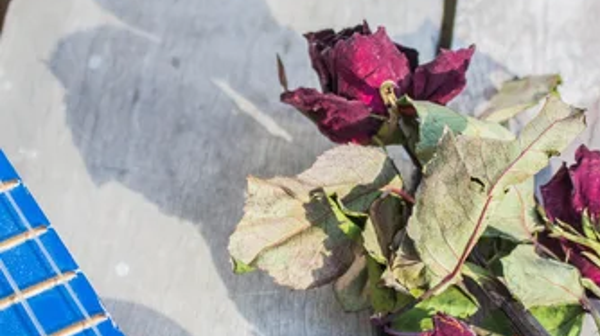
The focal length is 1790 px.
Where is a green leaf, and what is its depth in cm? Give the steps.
Position in the image: (480, 185)
Opposite edges: (417, 256), (563, 103)
Size in pixels = √((563 − 417)² + (256 − 103)²) = 211 px
Physical size ≈ 4.7 cm
Depth = focal length × physical size ÷ size in pixels = 1790 × 4.7 ÷ 211 = 39.9 cm
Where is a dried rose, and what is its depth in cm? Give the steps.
Position in the image: (370, 79)
Opposite edges: (282, 96), (467, 65)
Size in pixels = √((467 − 282)² + (96 − 65)²) = 188 px
Physical size ≈ 4.5 cm
Depth = focal length × physical size ÷ size in pixels = 1790 × 4.5 ÷ 188 = 42.8 cm
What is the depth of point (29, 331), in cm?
39.7
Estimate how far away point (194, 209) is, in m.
0.49
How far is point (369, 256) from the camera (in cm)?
42.6
